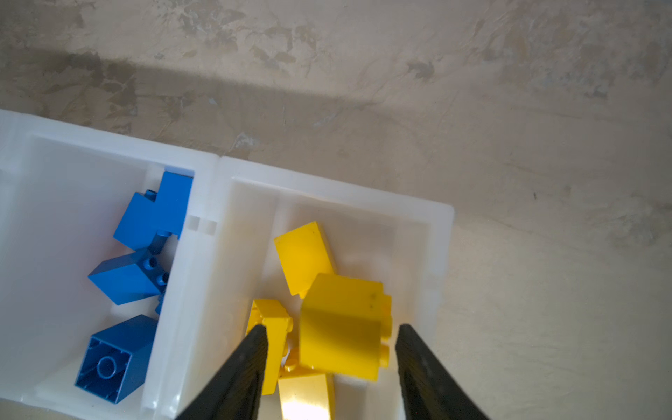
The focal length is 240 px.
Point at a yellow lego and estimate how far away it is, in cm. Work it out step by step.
Position in the image: (302, 247)
Edge pixels: (282, 268), (331, 252)
Size in the image = sqrt((331 - 282)^2 + (268 - 252)^2) = 52 px
True size: about 3.4 cm
Depth = focal length * true size / size in the image = 240 * 3.4 / 52 = 15.7 cm
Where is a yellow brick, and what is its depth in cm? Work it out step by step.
Position in the image: (346, 308)
Edge pixels: (300, 317), (390, 334)
Size in the image = sqrt((390 - 300)^2 + (334 - 317)^2) = 92 px
True size: about 4.1 cm
Depth = focal length * true size / size in the image = 240 * 4.1 / 92 = 10.7 cm
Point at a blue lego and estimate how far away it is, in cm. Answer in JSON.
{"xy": [113, 371], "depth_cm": 16.1}
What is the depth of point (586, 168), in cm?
18.6
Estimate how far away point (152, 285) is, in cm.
18.3
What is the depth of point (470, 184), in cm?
19.1
